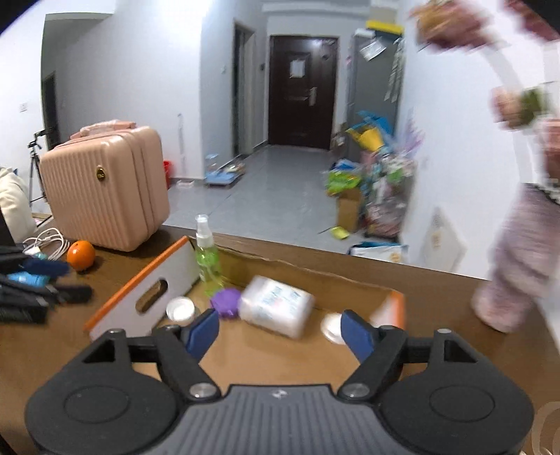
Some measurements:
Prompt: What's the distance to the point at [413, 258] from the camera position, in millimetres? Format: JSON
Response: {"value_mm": 1439}

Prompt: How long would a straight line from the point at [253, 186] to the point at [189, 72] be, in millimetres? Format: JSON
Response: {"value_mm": 1451}

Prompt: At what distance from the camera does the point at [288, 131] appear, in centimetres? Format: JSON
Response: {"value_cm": 427.9}

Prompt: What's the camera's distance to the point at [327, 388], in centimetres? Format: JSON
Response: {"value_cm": 6.1}

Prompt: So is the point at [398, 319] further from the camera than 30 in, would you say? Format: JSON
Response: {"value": false}

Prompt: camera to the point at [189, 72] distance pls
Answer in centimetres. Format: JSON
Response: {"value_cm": 204.5}

